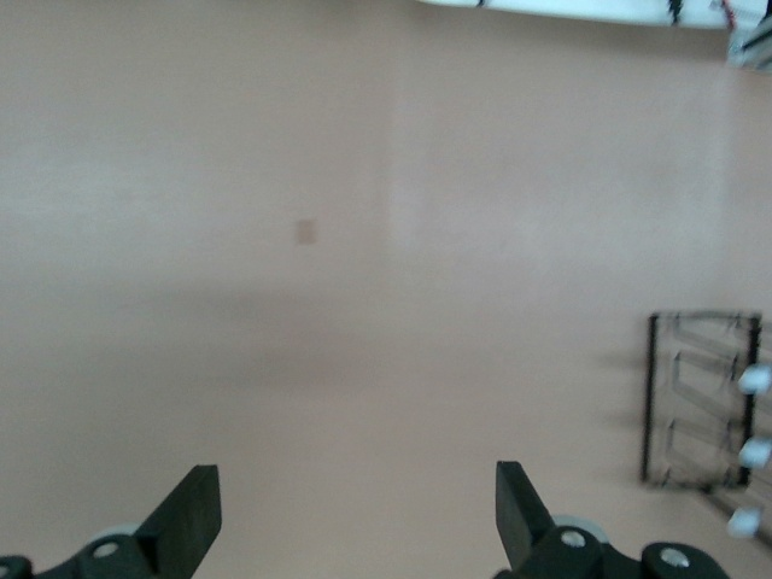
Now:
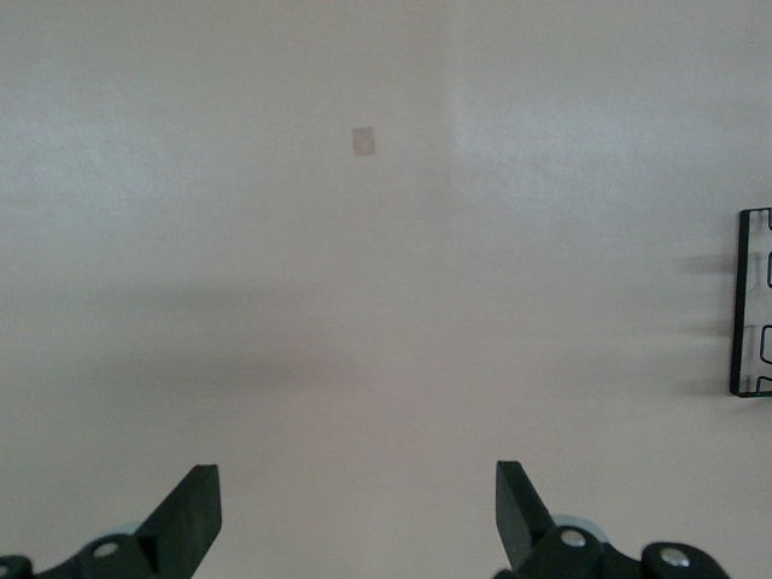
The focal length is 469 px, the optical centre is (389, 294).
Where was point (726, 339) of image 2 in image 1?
[639, 429]
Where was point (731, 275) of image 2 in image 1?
[642, 371]
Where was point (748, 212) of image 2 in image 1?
[656, 318]
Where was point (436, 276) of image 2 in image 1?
[367, 357]
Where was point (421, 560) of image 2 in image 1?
out of view
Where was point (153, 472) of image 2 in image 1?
[97, 522]
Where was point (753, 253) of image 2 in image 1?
[662, 354]
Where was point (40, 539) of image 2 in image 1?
out of view
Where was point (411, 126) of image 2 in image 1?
[351, 221]
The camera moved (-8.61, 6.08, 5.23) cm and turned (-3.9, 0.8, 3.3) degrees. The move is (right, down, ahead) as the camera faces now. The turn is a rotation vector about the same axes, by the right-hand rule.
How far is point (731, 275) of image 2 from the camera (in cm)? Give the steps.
In image 1: (642, 371)
Lens distortion: small
Without the rotation = (642, 371) rotated by (3.9, -0.8, -3.3) degrees = (635, 324)
Parallax in x = 635 - 731 = -96 px
Pixels from centre = 635 - 389 = 246 px
Depth = (focal length * move right - pixels from centre * move ahead) / parallax = (469 * (-8.61) - 246 * 5.23) / (-96) = (-4038.09 - 1286.58) / (-96) = -5324.67 / (-96) = 55.5 cm
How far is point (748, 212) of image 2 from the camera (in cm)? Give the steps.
In image 1: (656, 318)
Lens distortion: small
Without the rotation = (656, 318) rotated by (3.9, -0.8, -3.3) degrees = (647, 271)
Parallax in x = 647 - 748 = -101 px
Pixels from centre = 647 - 389 = 258 px
Depth = (focal length * move right - pixels from centre * move ahead) / parallax = (469 * (-8.61) - 258 * 5.23) / (-101) = (-4038.09 - 1349.34) / (-101) = -5387.43 / (-101) = 53.3 cm
